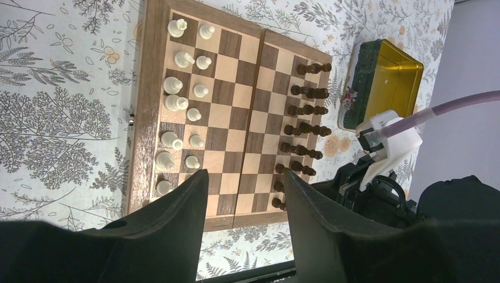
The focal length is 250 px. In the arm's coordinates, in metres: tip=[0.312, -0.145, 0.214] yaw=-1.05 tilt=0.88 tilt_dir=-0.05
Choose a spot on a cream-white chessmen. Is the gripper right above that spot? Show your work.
Cream-white chessmen: at (177, 25)
Where the gripper would land: (173, 141)
Error right in the image ≈ 0.009 m
Error up in the image ≈ 0.120 m
Image right, in the arm's axes = (cos(yaw), sin(yaw)) = (cos(-1.05), sin(-1.05)) = (0.498, -0.867)
Image up, in the arm's axes = (-sin(yaw), cos(yaw)) = (0.867, 0.498)
Move = error right × image right + error up × image up = 0.009 × (0.498, -0.867) + 0.120 × (0.867, 0.498) = (0.109, 0.052) m
Target = tip + move = (0.312, -0.145) + (0.109, 0.052) = (0.421, -0.093) m
Distance to move = √(0.109² + 0.052²) = 0.121 m
Lined up (within 0.02 m)? 0.121 ≥ 0.02, so no
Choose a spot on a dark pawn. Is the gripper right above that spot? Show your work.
Dark pawn: at (290, 131)
Where the gripper would land: (173, 141)
Error right in the image ≈ 0.188 m
Error up in the image ≈ -0.002 m
Image right, in the arm's axes = (cos(yaw), sin(yaw)) = (cos(-1.05), sin(-1.05)) = (0.498, -0.867)
Image up, in the arm's axes = (-sin(yaw), cos(yaw)) = (0.867, 0.498)
Move = error right × image right + error up × image up = 0.188 × (0.498, -0.867) + (-0.002) × (0.867, 0.498) = (0.092, -0.164) m
Target = tip + move = (0.312, -0.145) + (0.092, -0.164) = (0.404, -0.309) m
Distance to move = √(0.092² + (-0.164)²) = 0.188 m
Lined up (within 0.02 m)? 0.188 ≥ 0.02, so no
